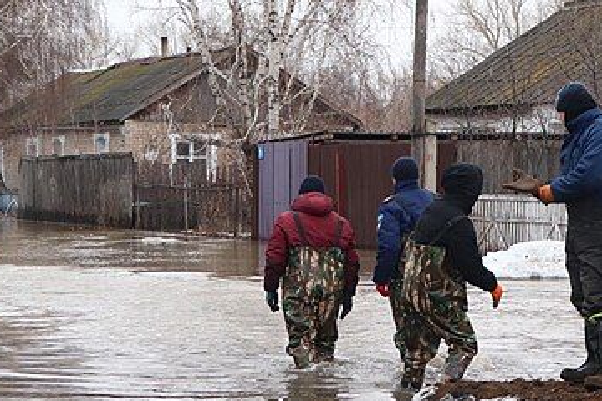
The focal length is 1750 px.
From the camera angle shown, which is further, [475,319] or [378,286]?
[475,319]

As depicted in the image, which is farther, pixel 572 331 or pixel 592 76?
pixel 592 76

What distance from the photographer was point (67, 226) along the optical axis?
160 ft

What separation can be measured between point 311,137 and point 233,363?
766 inches

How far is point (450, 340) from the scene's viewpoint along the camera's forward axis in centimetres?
1132

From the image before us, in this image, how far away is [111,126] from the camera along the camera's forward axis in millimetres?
63460

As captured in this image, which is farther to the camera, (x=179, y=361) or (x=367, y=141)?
(x=367, y=141)

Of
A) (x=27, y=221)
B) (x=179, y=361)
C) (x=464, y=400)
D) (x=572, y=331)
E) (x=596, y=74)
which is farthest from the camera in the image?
(x=27, y=221)

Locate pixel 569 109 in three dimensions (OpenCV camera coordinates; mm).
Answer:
(1601, -543, 10502)

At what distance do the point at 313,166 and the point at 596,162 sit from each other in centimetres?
2249

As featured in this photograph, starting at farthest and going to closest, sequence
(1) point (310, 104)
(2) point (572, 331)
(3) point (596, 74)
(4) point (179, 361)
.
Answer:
(1) point (310, 104) > (3) point (596, 74) > (2) point (572, 331) > (4) point (179, 361)

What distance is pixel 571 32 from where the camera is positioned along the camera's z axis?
3554 cm

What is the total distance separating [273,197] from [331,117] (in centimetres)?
1732

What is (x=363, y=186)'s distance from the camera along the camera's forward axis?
105ft

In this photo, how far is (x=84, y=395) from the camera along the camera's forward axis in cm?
1134

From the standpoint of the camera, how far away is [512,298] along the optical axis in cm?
2047

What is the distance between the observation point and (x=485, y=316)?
58.2 ft

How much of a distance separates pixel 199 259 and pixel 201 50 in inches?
399

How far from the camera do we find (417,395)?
37.2 ft

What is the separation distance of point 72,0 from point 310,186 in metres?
39.7

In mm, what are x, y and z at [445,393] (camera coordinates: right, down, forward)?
(899, 1201, 10854)

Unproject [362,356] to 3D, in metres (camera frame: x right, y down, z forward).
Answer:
(0.49, 1.25, 13.97)

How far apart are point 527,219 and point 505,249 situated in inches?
40.5
